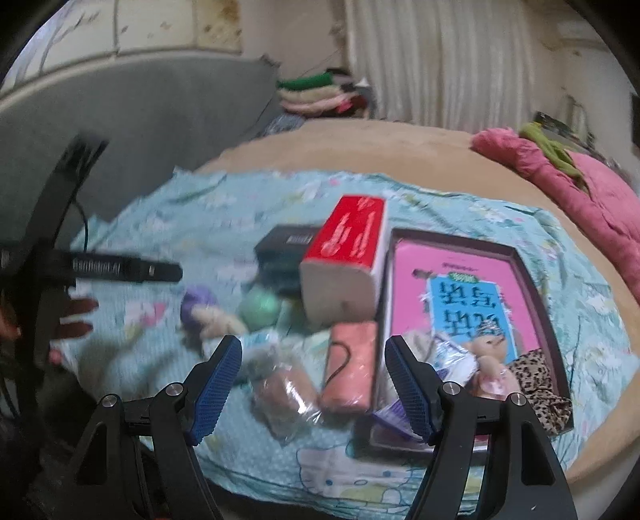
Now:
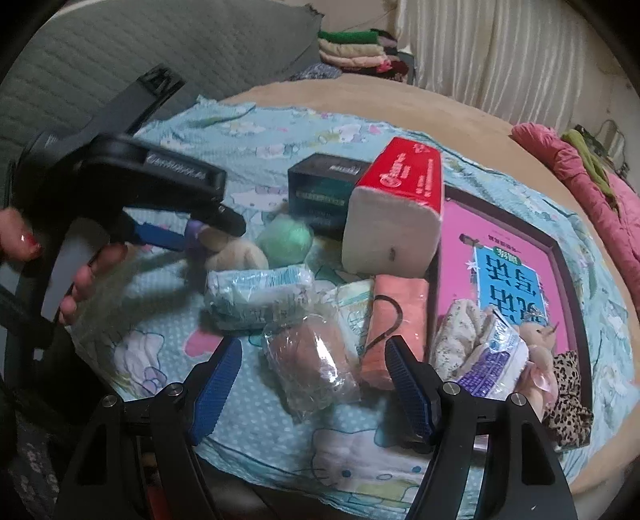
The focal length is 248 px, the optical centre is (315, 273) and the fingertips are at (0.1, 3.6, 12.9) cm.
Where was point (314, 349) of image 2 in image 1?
[283, 388]
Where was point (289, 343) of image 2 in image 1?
[266, 385]
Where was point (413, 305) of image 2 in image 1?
[363, 344]
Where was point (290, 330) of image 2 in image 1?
[267, 377]
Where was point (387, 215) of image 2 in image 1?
[330, 278]
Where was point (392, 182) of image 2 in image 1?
[331, 250]
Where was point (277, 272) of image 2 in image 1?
[252, 336]
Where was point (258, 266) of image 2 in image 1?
[238, 333]
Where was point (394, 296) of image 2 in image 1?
[347, 340]
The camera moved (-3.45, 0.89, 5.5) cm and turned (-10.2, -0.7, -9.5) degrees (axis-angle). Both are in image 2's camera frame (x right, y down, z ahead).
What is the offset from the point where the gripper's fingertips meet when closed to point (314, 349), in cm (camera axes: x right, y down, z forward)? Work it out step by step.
Match in image 1: (283, 388)
Lens distortion: too large to triangulate
Estimated depth ≈ 13.8 cm
Right of the camera ≈ -0.1 cm
Down from the camera ≈ 4.4 cm
Offset = (right, down, depth) − fingertips = (-0.1, 4.4, 13.8) − (0.1, 3.6, 12.9) = (-0.2, 0.8, 0.9) cm
Would the fingertips close on that exact spot? maybe
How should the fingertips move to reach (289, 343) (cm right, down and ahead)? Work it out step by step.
Match in image 1: (266, 385)
Lens distortion: too large to triangulate
Estimated depth ≈ 14.5 cm
Right of the camera = (x − centre x) × depth ÷ focal length = (289 − 315) × 14.5 ÷ 248 = -1.5 cm
Down from the camera = (y − centre y) × depth ÷ focal length = (343 − 273) × 14.5 ÷ 248 = 4.1 cm
Offset = (right, down, depth) − fingertips = (-1.5, 4.1, 14.5) − (0.1, 3.6, 12.9) = (-1.6, 0.5, 1.6) cm
Would the fingertips close on that exact spot? maybe
